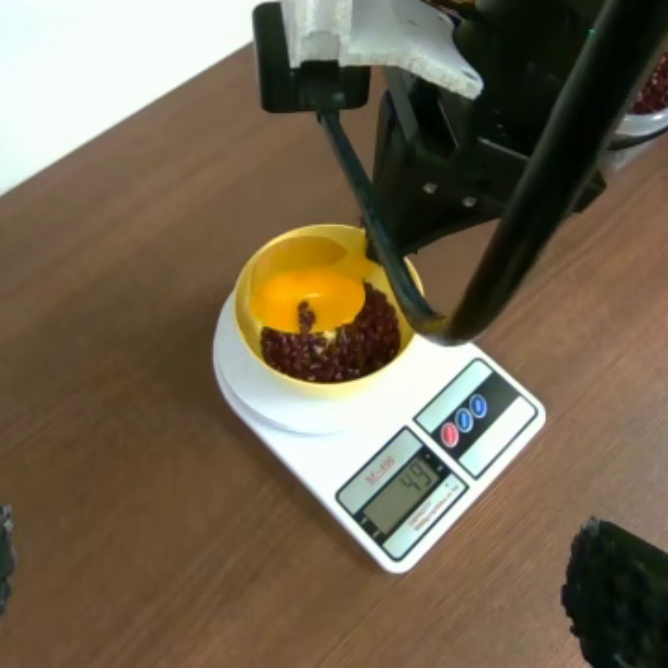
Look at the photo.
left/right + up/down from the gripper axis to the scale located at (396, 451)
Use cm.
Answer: right by 6.2 cm / down by 16.7 cm
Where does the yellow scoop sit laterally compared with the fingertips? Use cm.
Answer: right by 0.6 cm
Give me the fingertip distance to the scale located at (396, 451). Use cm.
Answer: 30.4 cm
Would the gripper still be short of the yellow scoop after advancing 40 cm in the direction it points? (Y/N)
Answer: N
